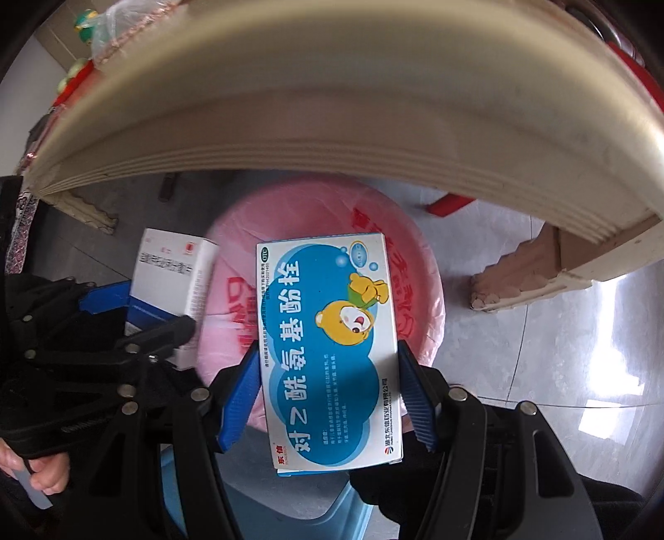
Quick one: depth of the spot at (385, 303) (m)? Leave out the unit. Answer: 0.11
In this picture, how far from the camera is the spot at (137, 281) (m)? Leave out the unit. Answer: 0.15
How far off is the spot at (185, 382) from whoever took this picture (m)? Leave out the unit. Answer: 0.27
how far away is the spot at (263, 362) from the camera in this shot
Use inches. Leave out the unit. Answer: 4
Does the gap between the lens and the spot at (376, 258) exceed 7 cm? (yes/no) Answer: yes
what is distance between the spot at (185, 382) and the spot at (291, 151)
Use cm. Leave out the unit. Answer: 29
